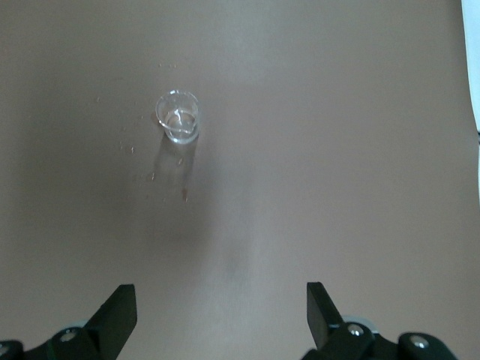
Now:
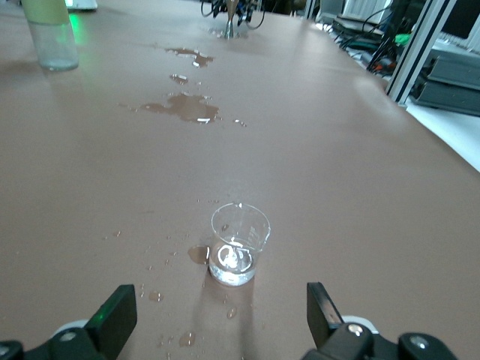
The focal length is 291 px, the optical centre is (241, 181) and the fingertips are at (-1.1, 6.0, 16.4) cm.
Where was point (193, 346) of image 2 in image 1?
[154, 181]
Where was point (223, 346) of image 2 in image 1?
[172, 182]
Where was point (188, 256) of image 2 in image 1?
[151, 119]
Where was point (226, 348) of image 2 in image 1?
[174, 183]
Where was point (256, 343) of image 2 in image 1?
[193, 181]
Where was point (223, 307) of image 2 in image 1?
[175, 158]
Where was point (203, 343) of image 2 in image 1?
[160, 179]
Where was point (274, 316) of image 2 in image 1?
[208, 165]
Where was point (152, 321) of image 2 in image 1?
[128, 166]
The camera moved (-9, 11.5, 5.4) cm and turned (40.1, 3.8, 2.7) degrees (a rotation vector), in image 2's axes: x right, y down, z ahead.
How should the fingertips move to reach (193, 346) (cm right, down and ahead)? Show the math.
Same point in image 1: (154, 181)
Lens distortion: small
Without the rotation = (154, 181) rotated by (-40.1, -3.8, -2.7) degrees = (106, 437)
Parallax in y = 437 − 346 = 91 px
Pixels from centre = 437 − 181 = 256 px
Depth = (focal length × move down − pixels from centre × move ahead) / parallax = (291 × 11.5 − 256 × 5.4) / 91 = (3346.5 − 1382.4) / 91 = 1964.1 / 91 = 21.6 cm
Right of the camera ≈ -3.6 cm
Down from the camera ≈ 12.4 cm
Offset = (right, down, depth) − fingertips = (-3.6, 12.4, 21.6) − (-1.1, 6.0, 16.4) = (-2.5, 6.4, 5.2) cm
Between the fingers? no
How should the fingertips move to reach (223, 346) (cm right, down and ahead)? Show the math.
Same point in image 1: (172, 182)
Lens distortion: small
Without the rotation = (172, 182) rotated by (-40.1, -3.8, -2.7) degrees = (131, 437)
Parallax in x = 131 − 223 = -92 px
Pixels from centre = 131 − 241 = -110 px
Depth = (focal length × move right − pixels from centre × move ahead) / parallax = (291 × (-9) − (-110) × 5.4) / (-92) = (-2619 − (-594)) / (-92) = -2025 / (-92) = 22.0 cm
Right of the camera = (x − centre x) × depth / focal length = (223 − 241) × 22.0 / 291 = -1.4 cm
Down from the camera = (y − centre y) × depth / focal length = (346 − 181) × 22.0 / 291 = 12.5 cm
Offset = (right, down, depth) − fingertips = (-1.4, 12.5, 22.0) − (-1.1, 6.0, 16.4) = (-0.3, 6.5, 5.6) cm
Between the fingers? no
